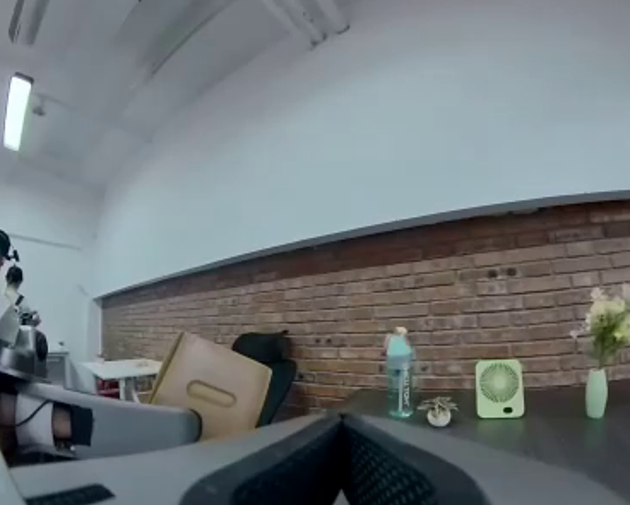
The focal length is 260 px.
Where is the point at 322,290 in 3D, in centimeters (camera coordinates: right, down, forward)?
(3.5, 17.7, 121.4)

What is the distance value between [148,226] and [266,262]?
141.3 centimetres

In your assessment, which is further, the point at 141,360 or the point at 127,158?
the point at 127,158

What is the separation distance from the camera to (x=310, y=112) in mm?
1340

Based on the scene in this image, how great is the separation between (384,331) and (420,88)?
108.9 centimetres

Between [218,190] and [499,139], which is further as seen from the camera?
[218,190]

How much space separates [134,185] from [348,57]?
251.2 centimetres

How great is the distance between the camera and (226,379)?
0.16 meters

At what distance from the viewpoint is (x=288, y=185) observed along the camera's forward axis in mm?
1297

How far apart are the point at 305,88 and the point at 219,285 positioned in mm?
1291

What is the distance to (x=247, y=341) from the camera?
1.23 m

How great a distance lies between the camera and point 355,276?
3.733 feet

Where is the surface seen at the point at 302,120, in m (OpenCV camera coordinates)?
(-0.080, -0.711, 1.359)

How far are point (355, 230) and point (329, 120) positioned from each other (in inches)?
24.05

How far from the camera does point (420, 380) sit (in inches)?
34.51

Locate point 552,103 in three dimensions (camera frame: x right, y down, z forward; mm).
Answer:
(877, -623, 704)

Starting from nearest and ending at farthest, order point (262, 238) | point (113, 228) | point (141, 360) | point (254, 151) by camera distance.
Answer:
point (262, 238) < point (254, 151) < point (141, 360) < point (113, 228)

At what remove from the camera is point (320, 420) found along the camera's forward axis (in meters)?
0.09

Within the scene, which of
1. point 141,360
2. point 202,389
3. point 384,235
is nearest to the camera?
point 202,389

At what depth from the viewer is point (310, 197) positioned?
3.946 feet

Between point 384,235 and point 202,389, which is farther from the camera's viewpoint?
point 384,235

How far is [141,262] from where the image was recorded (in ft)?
6.88

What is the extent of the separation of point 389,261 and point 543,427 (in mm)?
809
